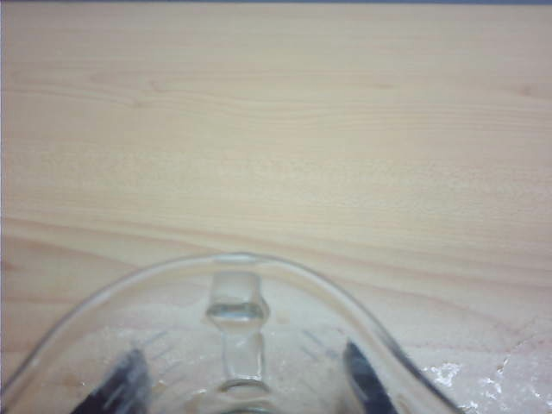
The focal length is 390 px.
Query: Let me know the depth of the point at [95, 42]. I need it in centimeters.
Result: 35.0 centimeters
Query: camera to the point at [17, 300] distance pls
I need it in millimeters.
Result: 149 millimeters
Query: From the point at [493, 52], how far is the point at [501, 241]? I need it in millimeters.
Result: 215 millimeters
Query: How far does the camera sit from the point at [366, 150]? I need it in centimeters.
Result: 21.6 centimeters
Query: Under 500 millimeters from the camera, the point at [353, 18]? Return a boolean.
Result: true
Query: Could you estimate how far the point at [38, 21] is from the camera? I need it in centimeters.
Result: 40.4 centimeters
